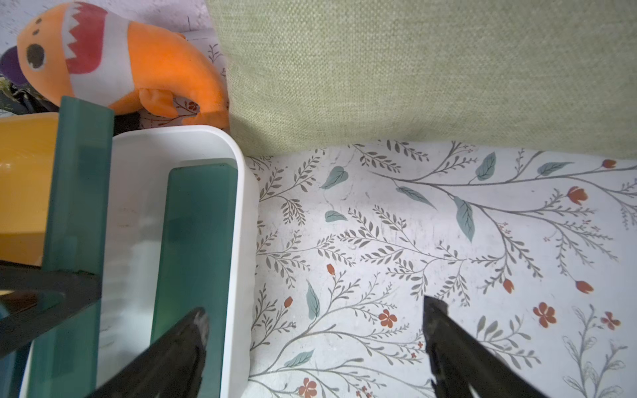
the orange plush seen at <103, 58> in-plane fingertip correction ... Left 8.6 inches, up 4.0 inches.
